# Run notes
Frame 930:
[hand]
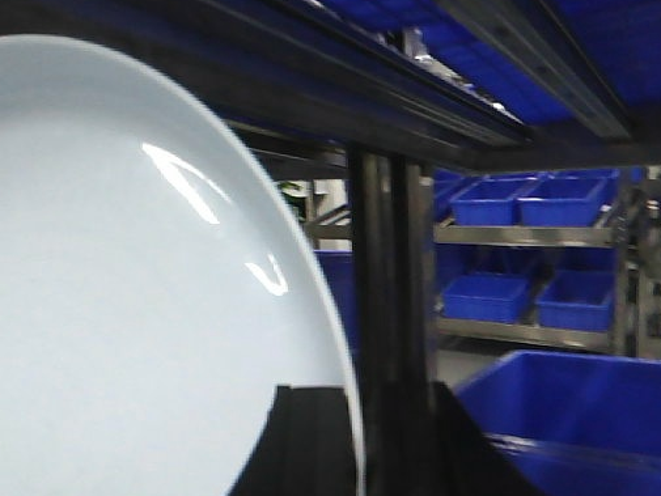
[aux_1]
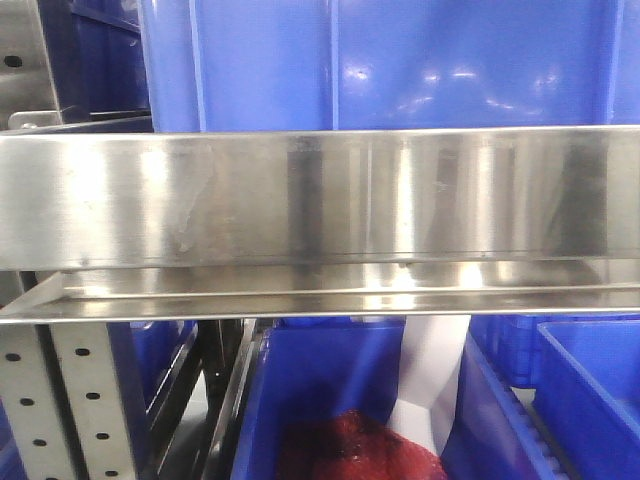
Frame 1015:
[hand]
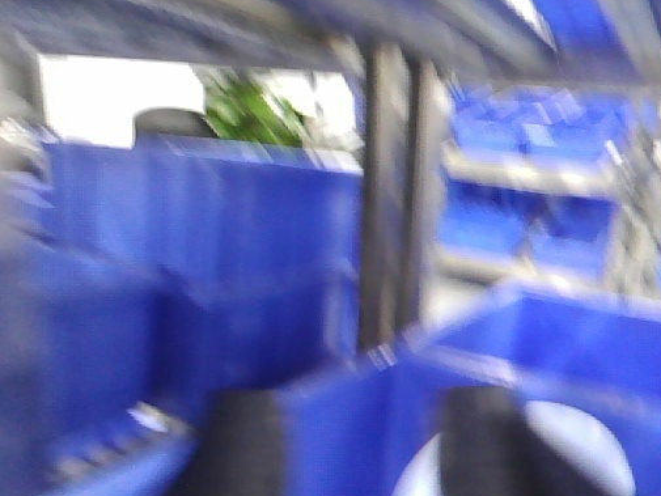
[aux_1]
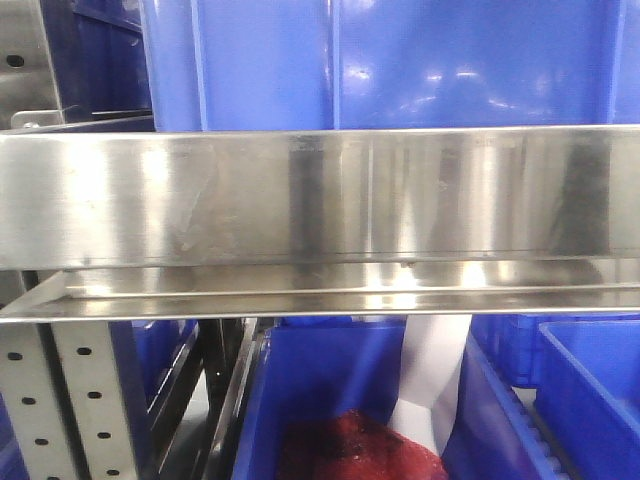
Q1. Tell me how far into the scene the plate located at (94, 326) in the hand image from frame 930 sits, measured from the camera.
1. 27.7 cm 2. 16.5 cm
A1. 2

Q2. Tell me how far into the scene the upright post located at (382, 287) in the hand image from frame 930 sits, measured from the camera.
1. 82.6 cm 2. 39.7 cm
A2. 1

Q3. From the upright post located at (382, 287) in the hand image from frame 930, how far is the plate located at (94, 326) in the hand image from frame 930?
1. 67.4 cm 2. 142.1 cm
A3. 1

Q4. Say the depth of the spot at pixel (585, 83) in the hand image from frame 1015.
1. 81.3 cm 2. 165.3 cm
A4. 1

